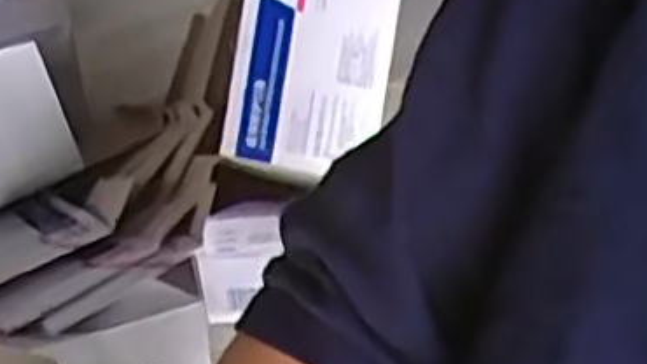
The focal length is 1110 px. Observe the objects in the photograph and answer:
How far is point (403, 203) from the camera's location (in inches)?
12.86

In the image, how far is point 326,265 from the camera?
1.183 ft

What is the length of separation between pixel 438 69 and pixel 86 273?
870mm

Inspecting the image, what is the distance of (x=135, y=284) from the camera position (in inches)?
43.50

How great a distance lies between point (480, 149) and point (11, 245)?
0.962 metres

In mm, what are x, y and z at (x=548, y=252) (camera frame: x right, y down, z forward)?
(55, 17, 270)

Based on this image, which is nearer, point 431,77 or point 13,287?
point 431,77

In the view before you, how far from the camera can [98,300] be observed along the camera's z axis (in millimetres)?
1096

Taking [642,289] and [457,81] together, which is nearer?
[642,289]

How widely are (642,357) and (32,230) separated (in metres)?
1.047

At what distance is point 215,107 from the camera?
1.430 metres

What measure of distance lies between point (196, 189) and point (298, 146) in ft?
0.435

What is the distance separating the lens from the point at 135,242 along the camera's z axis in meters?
1.165

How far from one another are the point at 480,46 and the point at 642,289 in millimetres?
85

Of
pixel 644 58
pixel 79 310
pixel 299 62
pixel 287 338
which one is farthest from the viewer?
pixel 299 62

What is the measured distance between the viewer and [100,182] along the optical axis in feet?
4.342

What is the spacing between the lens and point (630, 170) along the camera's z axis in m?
0.252

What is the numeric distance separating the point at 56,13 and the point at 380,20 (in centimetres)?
65.3

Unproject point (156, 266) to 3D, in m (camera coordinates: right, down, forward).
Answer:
(-0.169, 0.086, 1.120)

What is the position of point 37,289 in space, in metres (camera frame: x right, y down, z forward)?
(-0.289, 0.109, 1.122)

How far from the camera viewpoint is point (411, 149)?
330mm

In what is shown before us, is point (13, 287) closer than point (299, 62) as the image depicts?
Yes

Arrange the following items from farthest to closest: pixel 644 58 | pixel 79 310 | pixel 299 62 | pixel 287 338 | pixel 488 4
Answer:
1. pixel 299 62
2. pixel 79 310
3. pixel 287 338
4. pixel 488 4
5. pixel 644 58
